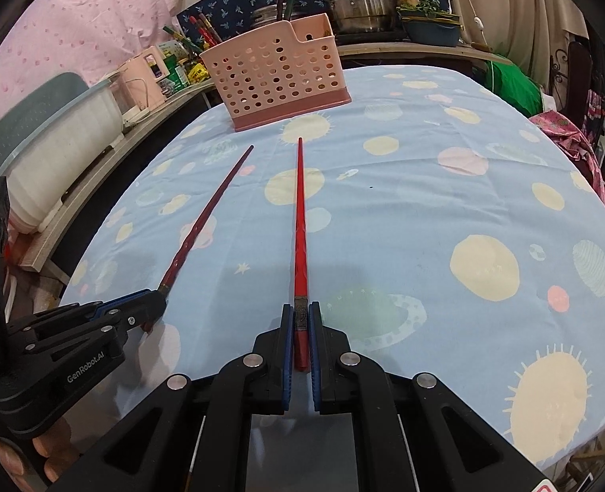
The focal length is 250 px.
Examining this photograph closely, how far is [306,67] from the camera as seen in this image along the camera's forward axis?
10.51 inches

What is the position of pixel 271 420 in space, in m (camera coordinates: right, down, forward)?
(-0.015, 0.083, 0.096)

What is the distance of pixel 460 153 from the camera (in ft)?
0.579

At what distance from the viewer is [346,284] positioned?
0.135m

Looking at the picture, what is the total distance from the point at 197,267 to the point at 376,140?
199 millimetres

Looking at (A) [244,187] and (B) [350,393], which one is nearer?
(B) [350,393]

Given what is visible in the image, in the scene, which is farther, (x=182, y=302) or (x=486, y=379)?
(x=182, y=302)

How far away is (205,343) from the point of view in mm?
133

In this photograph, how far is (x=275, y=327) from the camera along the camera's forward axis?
0.130 meters

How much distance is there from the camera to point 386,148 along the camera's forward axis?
20.6 cm

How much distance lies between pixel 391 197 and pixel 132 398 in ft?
0.779

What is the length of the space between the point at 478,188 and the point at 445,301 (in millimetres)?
101

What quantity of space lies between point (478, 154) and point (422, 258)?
0.134 meters

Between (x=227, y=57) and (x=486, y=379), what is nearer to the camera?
(x=486, y=379)

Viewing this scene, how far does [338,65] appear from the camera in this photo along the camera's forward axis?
0.876 ft

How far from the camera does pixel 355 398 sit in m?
0.063

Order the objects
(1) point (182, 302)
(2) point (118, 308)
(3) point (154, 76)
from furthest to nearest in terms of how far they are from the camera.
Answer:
(3) point (154, 76)
(1) point (182, 302)
(2) point (118, 308)

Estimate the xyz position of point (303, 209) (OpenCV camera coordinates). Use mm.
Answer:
(1, -26, 179)

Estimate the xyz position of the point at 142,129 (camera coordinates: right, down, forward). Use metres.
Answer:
(-0.364, -0.267, 0.428)

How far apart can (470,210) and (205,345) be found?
0.194 m

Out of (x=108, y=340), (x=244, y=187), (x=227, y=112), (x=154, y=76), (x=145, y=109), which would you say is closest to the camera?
(x=108, y=340)

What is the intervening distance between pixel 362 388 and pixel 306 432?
0.172 feet

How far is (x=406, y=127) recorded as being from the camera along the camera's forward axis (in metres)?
0.222
